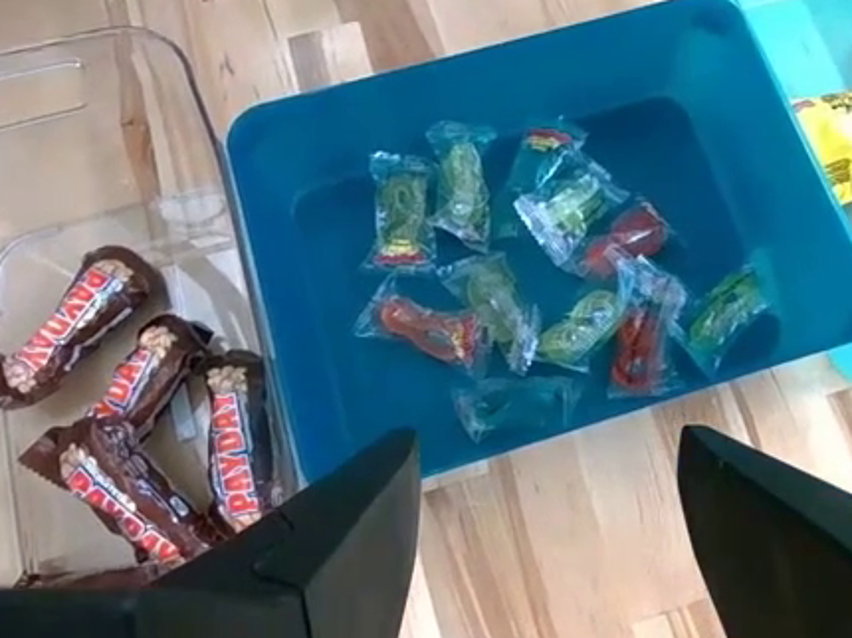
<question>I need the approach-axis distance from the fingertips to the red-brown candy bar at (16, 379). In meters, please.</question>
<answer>That'd be 0.180 m.</answer>
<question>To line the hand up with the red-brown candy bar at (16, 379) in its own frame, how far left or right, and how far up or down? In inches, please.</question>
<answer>Go 9.4 in to the left and 2.6 in down.</answer>
